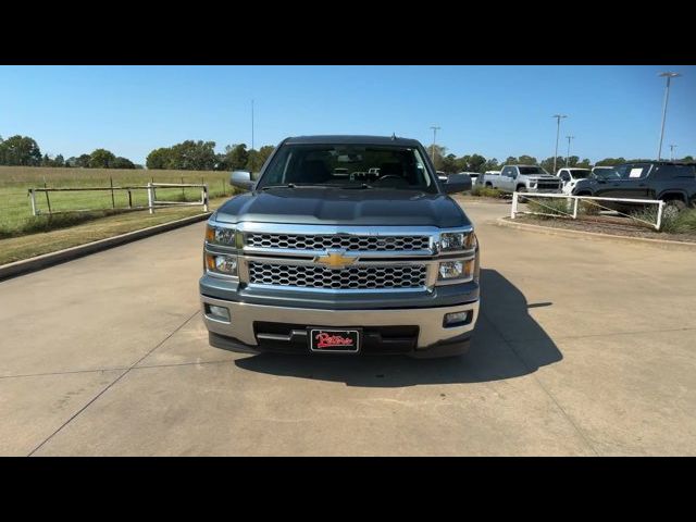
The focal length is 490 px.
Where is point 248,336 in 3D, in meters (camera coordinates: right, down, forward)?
(-0.67, 0.51, 3.26)

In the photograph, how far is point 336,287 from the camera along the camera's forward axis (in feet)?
10.4

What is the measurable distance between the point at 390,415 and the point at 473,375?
929 mm

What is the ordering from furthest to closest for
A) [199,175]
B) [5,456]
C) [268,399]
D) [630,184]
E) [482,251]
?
1. [199,175]
2. [630,184]
3. [482,251]
4. [268,399]
5. [5,456]

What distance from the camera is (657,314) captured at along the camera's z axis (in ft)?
17.3

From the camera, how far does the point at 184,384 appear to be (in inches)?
138

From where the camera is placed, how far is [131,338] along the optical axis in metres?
4.40

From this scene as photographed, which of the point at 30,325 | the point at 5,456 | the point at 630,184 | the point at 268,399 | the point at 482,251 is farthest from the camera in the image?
the point at 630,184

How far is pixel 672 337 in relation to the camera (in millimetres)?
4547

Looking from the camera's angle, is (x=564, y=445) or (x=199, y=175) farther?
(x=199, y=175)

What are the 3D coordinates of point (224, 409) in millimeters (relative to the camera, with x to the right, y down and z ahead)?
(-796, 957, 3137)

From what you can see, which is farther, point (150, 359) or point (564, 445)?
point (150, 359)

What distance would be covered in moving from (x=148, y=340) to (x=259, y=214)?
191 centimetres

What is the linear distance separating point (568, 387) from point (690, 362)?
4.20 ft

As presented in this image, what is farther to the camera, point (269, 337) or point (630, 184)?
point (630, 184)

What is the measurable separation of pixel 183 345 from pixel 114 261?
435 cm

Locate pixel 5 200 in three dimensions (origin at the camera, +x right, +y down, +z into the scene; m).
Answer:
(-17.33, -3.06, 24.66)

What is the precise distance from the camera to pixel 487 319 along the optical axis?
16.7 feet

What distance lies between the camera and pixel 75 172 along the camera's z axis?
64562mm

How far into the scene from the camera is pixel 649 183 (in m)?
13.0

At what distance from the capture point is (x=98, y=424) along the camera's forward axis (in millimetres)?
2943

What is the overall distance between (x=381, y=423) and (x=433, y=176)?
247 cm

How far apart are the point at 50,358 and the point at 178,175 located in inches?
2322
